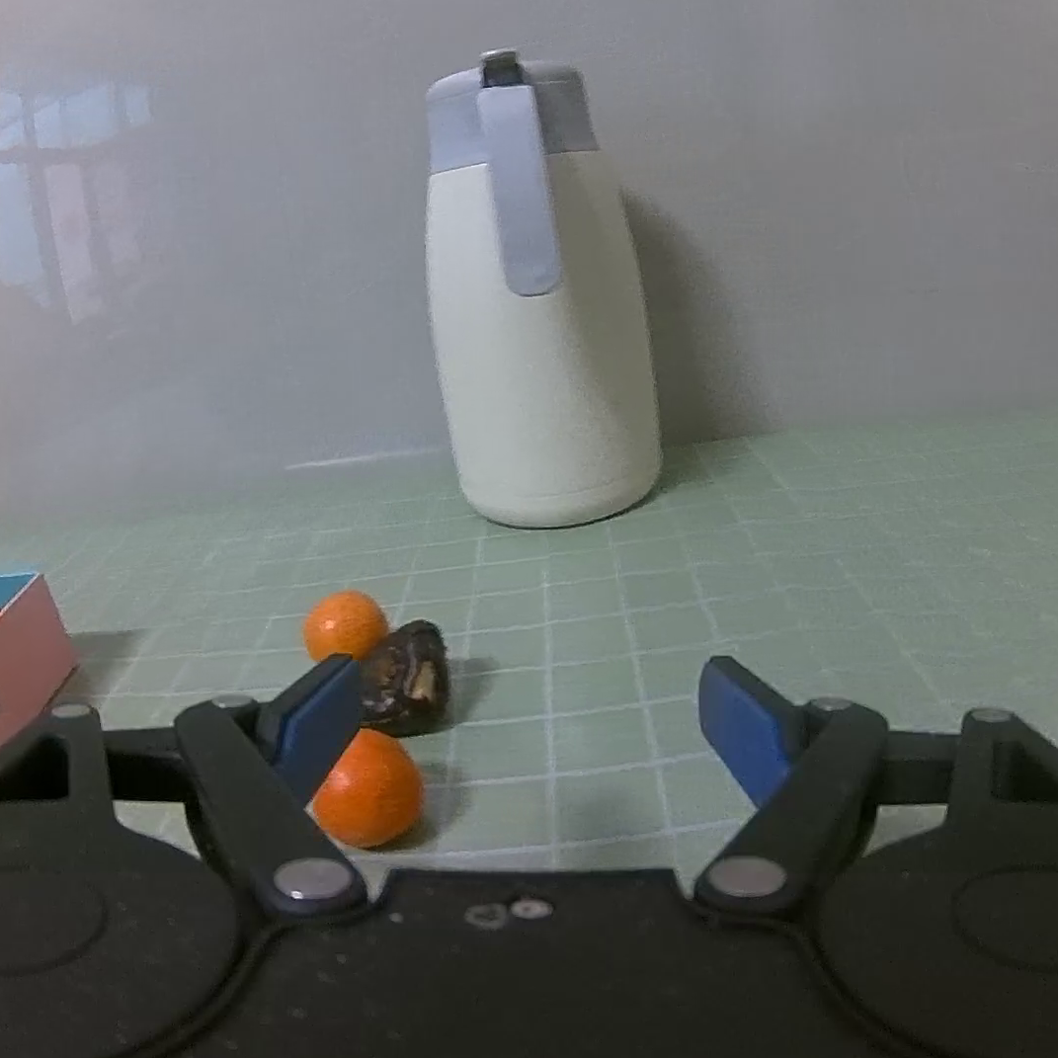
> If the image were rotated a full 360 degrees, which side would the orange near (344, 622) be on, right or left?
Left
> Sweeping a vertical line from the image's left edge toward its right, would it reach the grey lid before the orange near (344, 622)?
No
